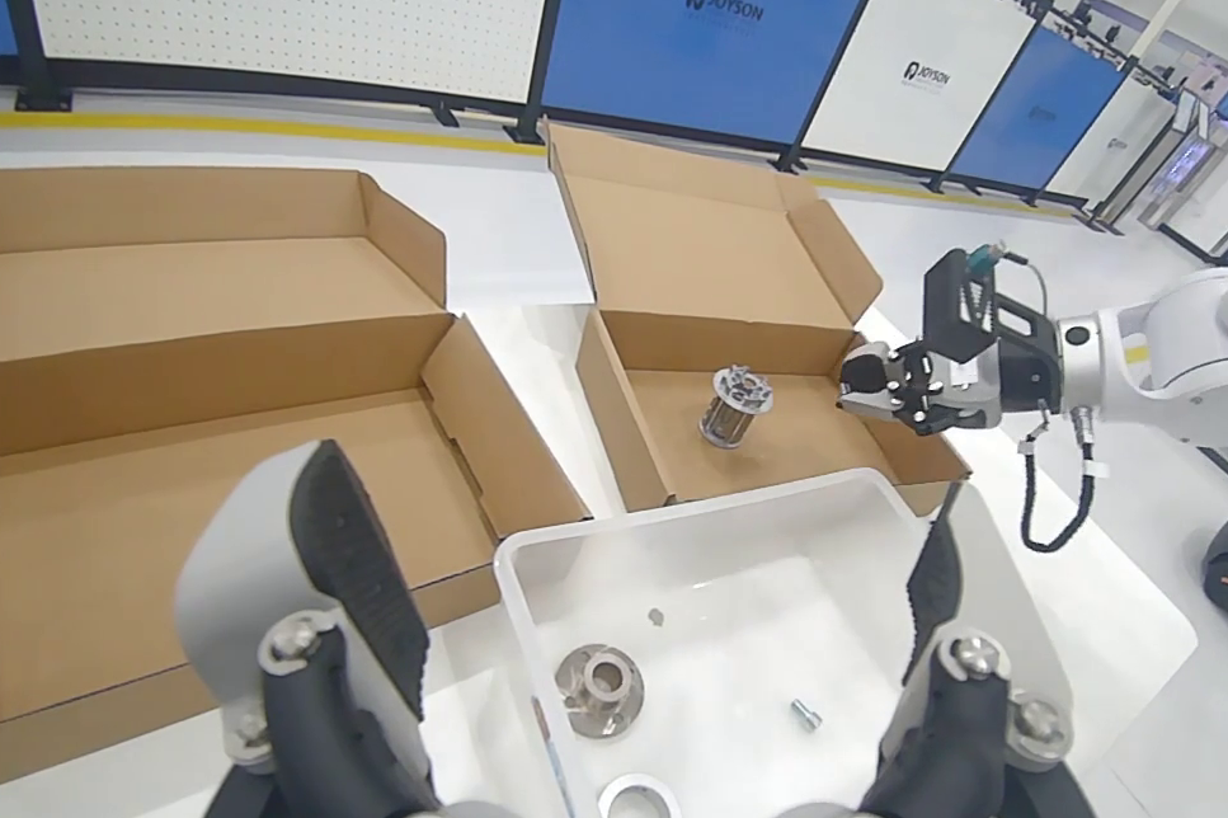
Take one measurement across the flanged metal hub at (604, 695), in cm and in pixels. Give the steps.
Actual span ≈ 5.7 cm
Edges: (587, 645), (618, 736)
Span in pixels = √((618 - 587)² + (736 - 645)²) = 96 px
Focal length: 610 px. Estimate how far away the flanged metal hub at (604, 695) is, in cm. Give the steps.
Distance from the camera = focal length · actual span / span in pixels = 610 · 5.7 / 96 = 36.2 cm
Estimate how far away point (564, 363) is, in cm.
57.7
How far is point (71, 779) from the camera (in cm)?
28.1
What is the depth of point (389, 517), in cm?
42.0
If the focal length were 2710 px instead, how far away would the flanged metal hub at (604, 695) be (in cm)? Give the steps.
Distance from the camera = focal length · actual span / span in pixels = 2710 · 5.7 / 96 = 160.9 cm
